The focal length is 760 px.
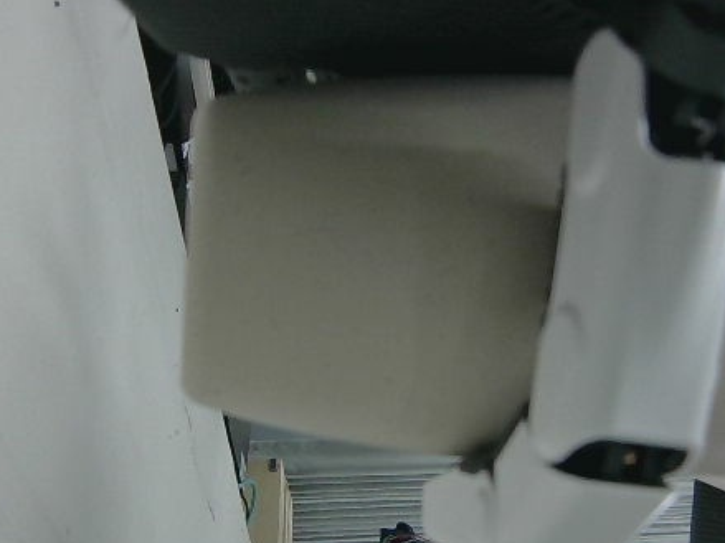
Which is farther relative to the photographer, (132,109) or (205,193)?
(132,109)

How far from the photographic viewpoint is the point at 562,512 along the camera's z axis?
8.6cm

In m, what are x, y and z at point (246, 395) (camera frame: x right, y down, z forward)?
(-0.016, 0.017, 0.104)

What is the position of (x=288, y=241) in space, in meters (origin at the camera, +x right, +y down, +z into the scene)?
(-0.010, -0.004, 0.098)

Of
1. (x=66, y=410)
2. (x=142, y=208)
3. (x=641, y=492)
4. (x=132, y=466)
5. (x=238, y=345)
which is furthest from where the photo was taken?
(x=142, y=208)

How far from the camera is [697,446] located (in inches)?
3.06

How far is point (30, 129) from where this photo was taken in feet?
1.307

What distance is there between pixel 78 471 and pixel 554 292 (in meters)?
0.441

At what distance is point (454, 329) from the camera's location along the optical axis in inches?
3.77

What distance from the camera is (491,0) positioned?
0.083 metres

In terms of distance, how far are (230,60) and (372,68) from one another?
1.9 centimetres

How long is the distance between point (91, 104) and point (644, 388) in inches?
18.96

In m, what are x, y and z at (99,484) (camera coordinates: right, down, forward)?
(-0.172, 0.140, 0.501)

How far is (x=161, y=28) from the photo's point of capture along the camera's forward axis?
0.093 m

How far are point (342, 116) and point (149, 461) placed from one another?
582 millimetres

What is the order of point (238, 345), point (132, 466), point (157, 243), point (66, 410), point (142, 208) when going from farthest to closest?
point (157, 243) → point (142, 208) → point (132, 466) → point (66, 410) → point (238, 345)

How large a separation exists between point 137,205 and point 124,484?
0.211 m

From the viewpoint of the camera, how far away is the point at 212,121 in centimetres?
10.1

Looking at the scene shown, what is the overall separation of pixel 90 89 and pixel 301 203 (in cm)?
44.2

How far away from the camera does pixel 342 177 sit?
0.096 meters

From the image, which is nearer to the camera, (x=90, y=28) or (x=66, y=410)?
(x=66, y=410)

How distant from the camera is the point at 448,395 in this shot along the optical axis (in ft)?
0.318

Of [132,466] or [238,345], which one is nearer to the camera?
[238,345]
